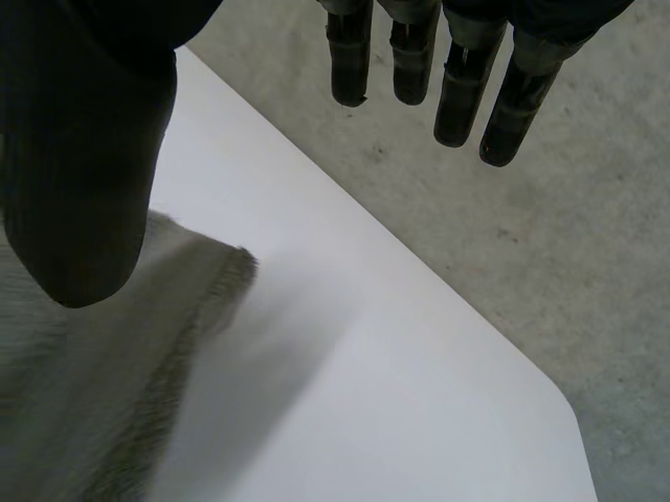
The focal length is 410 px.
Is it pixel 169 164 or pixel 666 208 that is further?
pixel 666 208

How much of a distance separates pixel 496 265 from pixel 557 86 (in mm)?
235

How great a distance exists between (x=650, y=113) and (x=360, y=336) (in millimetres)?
412

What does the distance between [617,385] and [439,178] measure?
375 mm

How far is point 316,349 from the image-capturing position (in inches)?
12.50

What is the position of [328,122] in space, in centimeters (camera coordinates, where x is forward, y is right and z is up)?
(59.5, -0.4, 18.0)

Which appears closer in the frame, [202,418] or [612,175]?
[202,418]

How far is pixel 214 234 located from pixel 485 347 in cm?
36.7

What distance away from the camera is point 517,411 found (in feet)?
1.477

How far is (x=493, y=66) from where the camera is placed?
49.8 cm

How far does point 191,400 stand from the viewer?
0.224m

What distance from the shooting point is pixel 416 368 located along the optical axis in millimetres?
382

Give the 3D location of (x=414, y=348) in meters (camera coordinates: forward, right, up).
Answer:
(0.405, 0.081, -0.100)

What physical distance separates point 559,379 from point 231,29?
0.696 meters

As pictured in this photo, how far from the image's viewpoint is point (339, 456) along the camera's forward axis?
25.5 centimetres

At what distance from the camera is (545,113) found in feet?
1.617

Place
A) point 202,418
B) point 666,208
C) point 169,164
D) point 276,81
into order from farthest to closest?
point 276,81, point 666,208, point 169,164, point 202,418

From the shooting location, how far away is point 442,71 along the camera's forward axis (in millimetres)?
518

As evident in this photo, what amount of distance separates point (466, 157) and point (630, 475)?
0.517m

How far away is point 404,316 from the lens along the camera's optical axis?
1.460 feet

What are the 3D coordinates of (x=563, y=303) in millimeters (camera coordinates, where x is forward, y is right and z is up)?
(553, 314, -76)

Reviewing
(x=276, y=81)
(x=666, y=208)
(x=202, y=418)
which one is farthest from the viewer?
(x=276, y=81)
